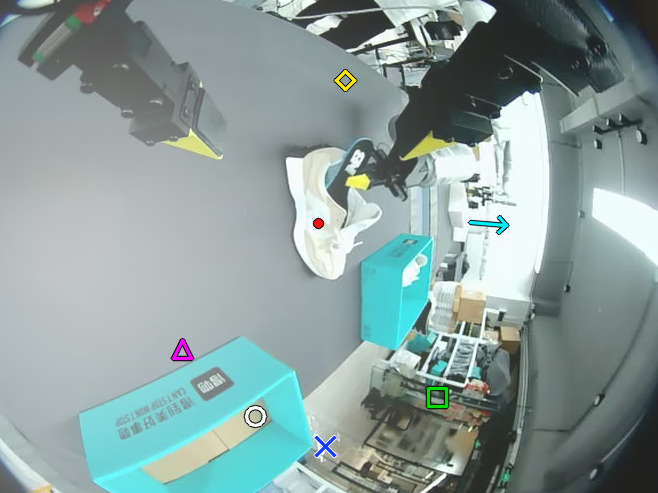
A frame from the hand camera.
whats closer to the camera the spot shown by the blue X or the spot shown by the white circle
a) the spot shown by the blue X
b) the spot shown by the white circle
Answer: b
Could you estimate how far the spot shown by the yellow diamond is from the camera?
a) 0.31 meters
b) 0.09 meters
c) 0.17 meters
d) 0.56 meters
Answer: d
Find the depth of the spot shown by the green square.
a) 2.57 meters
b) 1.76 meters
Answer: a
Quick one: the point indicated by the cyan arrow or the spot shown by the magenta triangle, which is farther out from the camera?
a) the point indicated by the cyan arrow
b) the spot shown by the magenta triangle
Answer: a
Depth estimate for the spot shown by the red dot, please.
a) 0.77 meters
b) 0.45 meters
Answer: b
